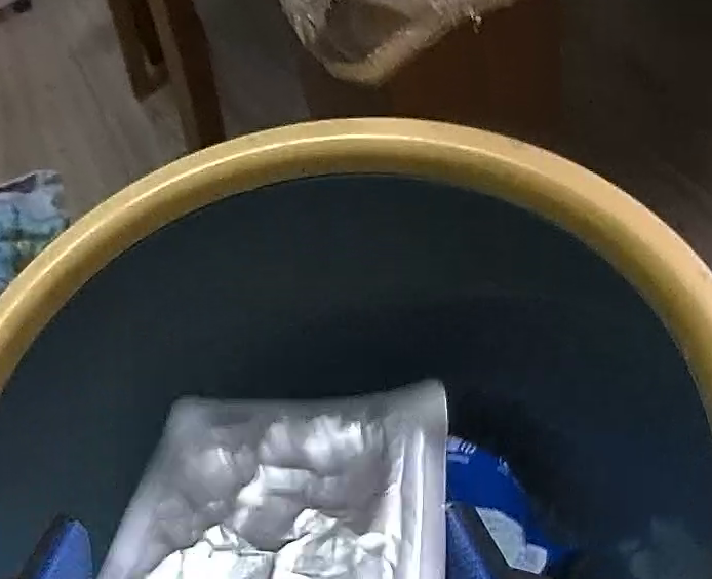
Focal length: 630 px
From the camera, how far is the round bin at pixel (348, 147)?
Around 8.9 inches
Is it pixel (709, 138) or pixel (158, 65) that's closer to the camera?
Pixel (709, 138)
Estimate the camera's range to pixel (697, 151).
Around 22.9 inches
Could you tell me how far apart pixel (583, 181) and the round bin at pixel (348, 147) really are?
Around 3.3 inches
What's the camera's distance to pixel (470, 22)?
Around 8.4 inches
